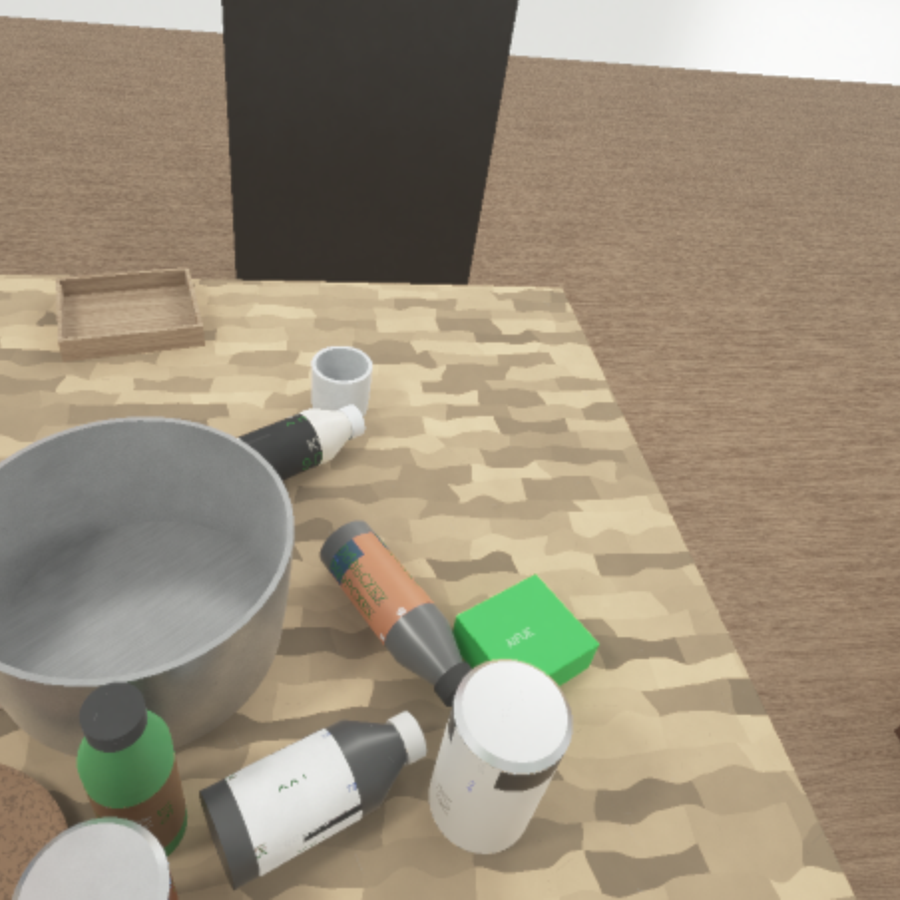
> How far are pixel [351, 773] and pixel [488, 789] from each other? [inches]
3 in.
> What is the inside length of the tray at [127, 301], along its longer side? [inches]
5 in.
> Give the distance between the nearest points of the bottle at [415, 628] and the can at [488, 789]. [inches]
1 in.
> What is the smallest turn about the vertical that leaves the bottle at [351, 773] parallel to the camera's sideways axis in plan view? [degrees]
33 deg.
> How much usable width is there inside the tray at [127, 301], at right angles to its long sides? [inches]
4 in.
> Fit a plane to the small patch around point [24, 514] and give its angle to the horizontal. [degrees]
86 deg.
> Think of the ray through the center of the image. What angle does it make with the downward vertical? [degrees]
47 deg.
